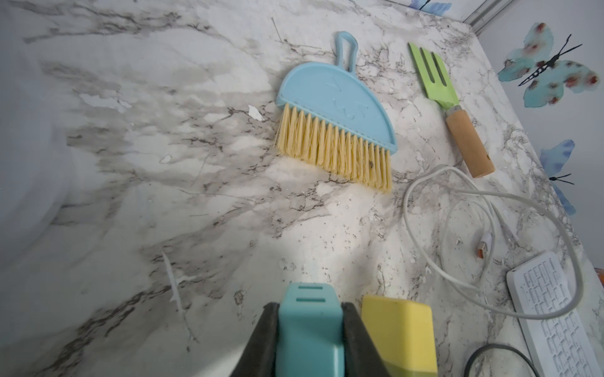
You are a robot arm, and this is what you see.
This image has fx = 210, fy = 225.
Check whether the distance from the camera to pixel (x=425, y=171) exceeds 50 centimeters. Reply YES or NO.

NO

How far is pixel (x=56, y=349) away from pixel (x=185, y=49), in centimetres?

17.1 centimeters

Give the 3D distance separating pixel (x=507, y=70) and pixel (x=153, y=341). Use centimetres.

70.6 centimeters

